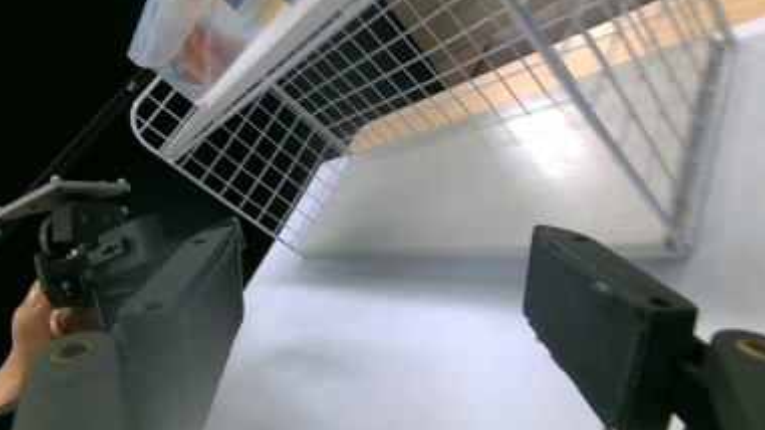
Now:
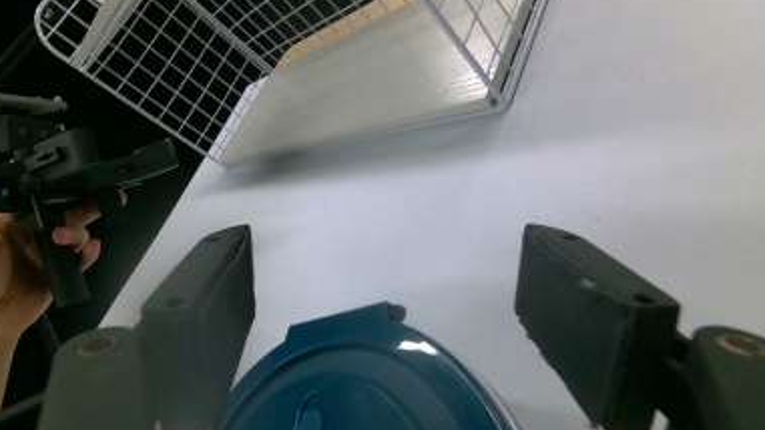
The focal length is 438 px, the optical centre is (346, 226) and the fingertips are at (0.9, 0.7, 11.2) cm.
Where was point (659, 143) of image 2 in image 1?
out of view
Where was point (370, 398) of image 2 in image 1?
out of view
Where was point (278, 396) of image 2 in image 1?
out of view
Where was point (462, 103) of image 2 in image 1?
[625, 241]
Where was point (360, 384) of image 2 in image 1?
out of view
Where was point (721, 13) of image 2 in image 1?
out of view
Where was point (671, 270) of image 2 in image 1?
out of view
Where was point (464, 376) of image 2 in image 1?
out of view
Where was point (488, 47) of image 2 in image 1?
[651, 170]
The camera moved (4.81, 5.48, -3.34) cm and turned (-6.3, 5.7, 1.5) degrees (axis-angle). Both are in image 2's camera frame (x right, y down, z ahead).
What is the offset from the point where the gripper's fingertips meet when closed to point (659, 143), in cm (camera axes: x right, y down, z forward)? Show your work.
Match in image 1: out of view, so can't triangulate
Depth ~ 18.1 cm
Right of the camera ~ 13.1 cm
Down from the camera ~ -3.5 cm
From the fingertips = (right, down, depth) - fingertips = (13.1, -3.5, 18.1) - (0.9, 0.7, 11.2) = (12.2, -4.2, 6.9) cm
Would the fingertips close on that exact spot? no
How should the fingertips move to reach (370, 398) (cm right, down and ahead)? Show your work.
Match in image 1: out of view, so can't triangulate
Depth ~ 13.3 cm
Right of the camera = (x - centre x) * depth / focal length = (370 - 346) * 13.3 / 438 = 0.7 cm
Down from the camera = (y - centre y) * depth / focal length = (398 - 226) * 13.3 / 438 = 5.2 cm
From the fingertips = (right, down, depth) - fingertips = (0.7, 5.2, 13.3) - (0.9, 0.7, 11.2) = (-0.2, 4.5, 2.1) cm
Would the fingertips close on that exact spot? no
